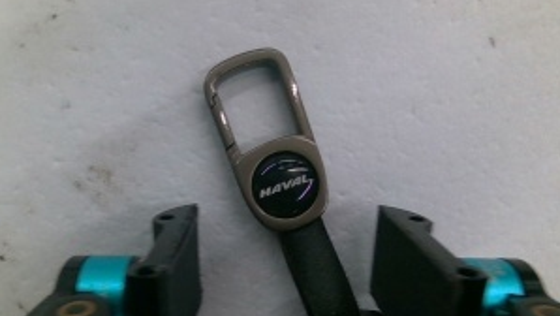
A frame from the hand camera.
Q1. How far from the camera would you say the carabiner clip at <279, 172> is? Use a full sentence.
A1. The camera is separated from the carabiner clip at <279, 172> by 3.8in.

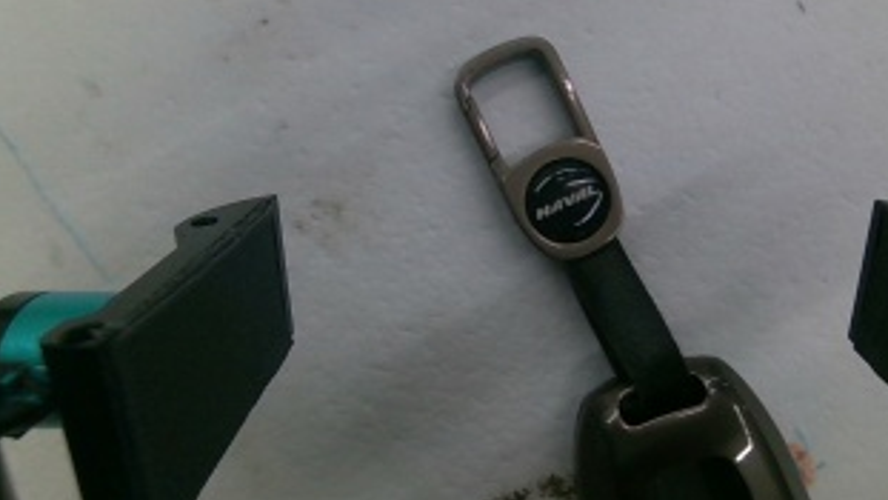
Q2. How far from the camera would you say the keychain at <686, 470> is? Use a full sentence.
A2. The camera is separated from the keychain at <686, 470> by 4.2in.

